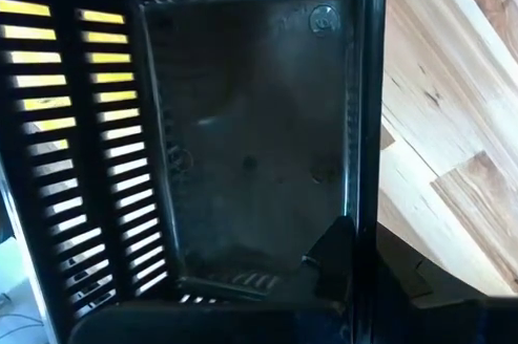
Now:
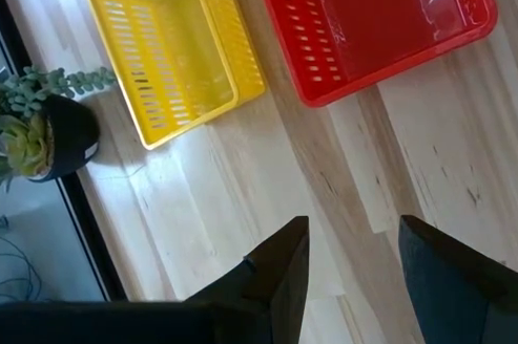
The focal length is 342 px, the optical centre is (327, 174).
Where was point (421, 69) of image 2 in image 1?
out of view
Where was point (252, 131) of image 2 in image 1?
hidden
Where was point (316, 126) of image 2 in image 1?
hidden
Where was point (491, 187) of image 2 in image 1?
[447, 80]
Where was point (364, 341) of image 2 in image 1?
hidden
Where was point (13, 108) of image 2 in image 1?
out of view
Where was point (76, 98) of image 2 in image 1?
out of view
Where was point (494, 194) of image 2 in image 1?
[452, 87]
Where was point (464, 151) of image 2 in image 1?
[409, 53]
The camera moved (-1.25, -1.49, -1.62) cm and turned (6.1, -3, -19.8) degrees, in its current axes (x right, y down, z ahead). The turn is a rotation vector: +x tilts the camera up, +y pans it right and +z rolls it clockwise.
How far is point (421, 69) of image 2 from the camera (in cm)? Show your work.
Same point in image 1: out of view, so can't triangulate
Depth: about 23.9 cm
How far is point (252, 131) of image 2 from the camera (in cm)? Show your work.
Same point in image 1: hidden, so can't triangulate
Depth: about 31.1 cm
